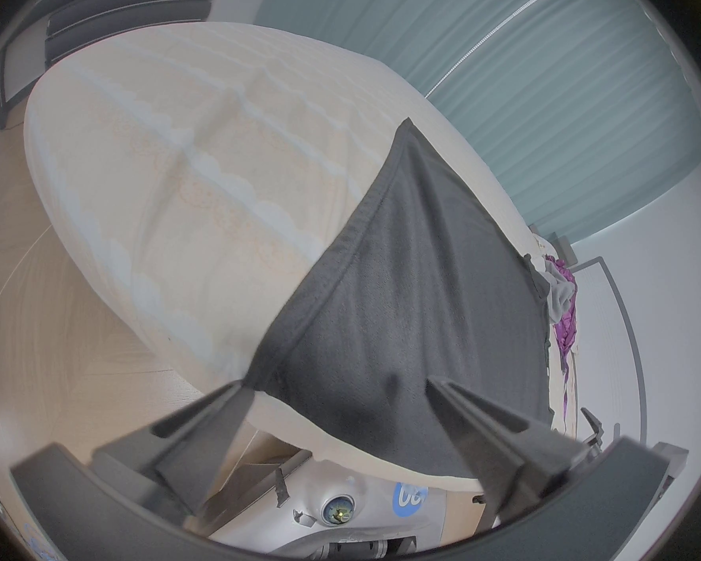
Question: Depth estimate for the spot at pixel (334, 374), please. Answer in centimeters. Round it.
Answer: 10

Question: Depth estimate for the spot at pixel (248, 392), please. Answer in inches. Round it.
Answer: 3

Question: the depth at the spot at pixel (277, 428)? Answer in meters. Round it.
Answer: 0.09

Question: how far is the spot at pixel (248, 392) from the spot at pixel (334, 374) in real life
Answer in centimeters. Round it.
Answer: 4

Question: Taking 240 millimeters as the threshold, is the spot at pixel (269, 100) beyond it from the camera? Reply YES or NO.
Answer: NO.

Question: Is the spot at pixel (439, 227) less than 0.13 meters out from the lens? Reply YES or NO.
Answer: NO.

